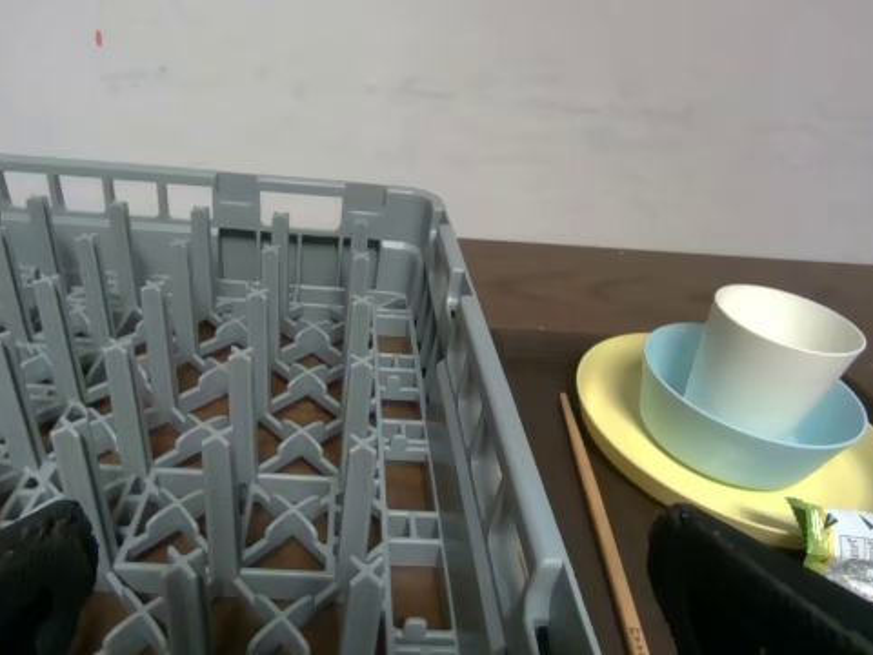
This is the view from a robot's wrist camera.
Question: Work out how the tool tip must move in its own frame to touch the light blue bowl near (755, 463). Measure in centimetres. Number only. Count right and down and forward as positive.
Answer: [+21.2, +13.4, +18.3]

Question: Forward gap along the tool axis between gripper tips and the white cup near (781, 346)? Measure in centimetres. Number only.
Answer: 19.9

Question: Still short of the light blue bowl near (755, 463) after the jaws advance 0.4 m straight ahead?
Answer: Nope

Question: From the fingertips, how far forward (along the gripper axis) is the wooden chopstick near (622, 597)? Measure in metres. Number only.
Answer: 0.117

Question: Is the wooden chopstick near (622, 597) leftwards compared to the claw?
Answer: Nope

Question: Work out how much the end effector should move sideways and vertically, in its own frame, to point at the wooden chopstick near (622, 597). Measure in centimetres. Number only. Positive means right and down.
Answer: [+11.9, +15.7]

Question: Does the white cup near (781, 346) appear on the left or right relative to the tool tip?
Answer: right

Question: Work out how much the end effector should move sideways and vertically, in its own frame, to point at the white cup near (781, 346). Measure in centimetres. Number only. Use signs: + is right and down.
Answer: [+21.7, +7.1]

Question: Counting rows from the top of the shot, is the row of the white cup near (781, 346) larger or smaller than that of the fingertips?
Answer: Smaller

